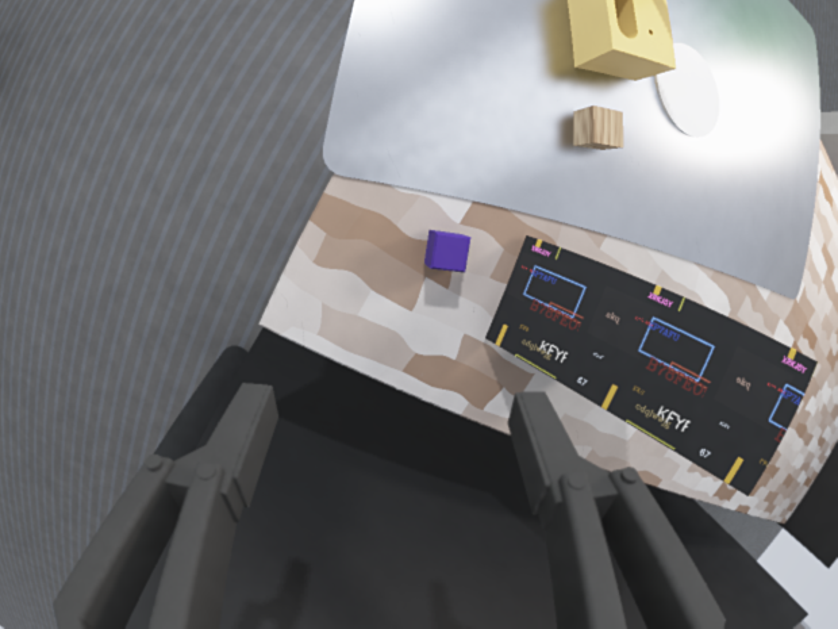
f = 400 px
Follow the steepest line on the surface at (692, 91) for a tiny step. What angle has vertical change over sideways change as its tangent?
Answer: 0 deg
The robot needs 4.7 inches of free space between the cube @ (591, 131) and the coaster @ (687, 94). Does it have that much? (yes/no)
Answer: no
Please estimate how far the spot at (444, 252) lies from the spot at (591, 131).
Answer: 5.8 inches
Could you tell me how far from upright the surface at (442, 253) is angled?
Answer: 89 deg
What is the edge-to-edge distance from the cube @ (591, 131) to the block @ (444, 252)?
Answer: 4.7 inches
